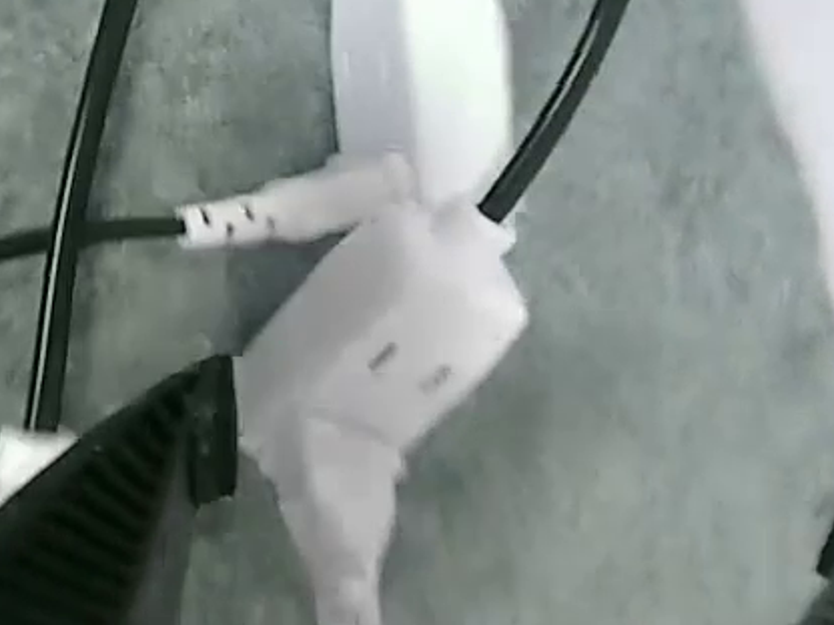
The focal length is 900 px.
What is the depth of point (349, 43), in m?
0.165
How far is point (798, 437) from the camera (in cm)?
27.4
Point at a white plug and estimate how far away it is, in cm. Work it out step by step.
Location: (415, 25)
Opposite edges: (333, 63), (508, 55)
Span in the image = sqrt((508 - 333)^2 + (63 - 55)^2) = 175 px
True span ≈ 3.2 cm
Depth = focal length * true span / span in the image = 900 * 3.2 / 175 = 16.5 cm
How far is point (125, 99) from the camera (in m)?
0.149
